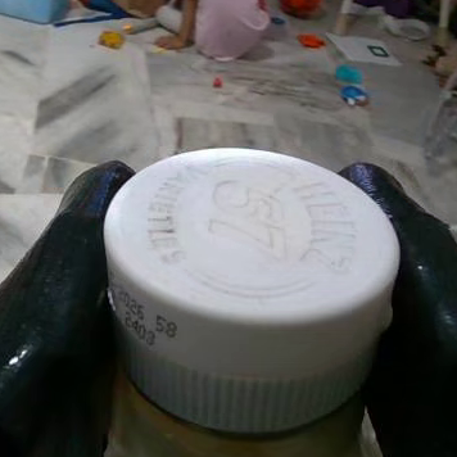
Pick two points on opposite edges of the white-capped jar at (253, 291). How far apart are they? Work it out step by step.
True span: about 3.4 cm
Edges: (108, 291), (392, 291)
Span in pixels = 392 - 108 = 284 px
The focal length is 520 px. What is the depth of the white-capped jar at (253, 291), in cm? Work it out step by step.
Distance = focal length * true span / span in pixels = 520 * 3.4 / 284 = 6.2 cm
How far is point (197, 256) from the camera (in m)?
0.060
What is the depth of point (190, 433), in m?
0.064
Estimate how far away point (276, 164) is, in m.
0.077
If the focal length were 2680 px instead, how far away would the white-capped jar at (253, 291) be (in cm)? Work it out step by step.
Distance = focal length * true span / span in pixels = 2680 * 3.4 / 284 = 32.1 cm
